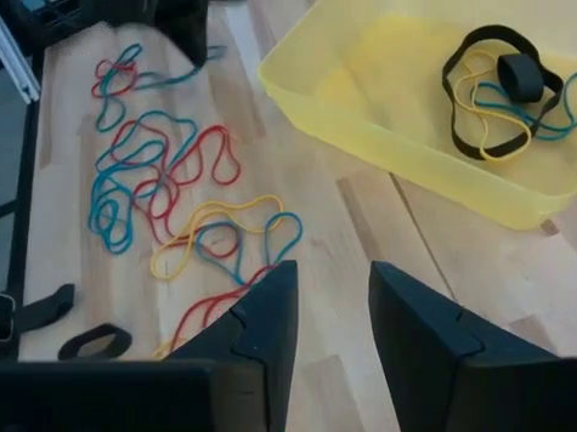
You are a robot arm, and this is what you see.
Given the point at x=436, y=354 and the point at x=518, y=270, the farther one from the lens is the point at x=518, y=270.
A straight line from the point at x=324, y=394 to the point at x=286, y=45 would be 11.1 in long.
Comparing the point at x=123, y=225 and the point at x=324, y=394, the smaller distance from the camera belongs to the point at x=324, y=394.
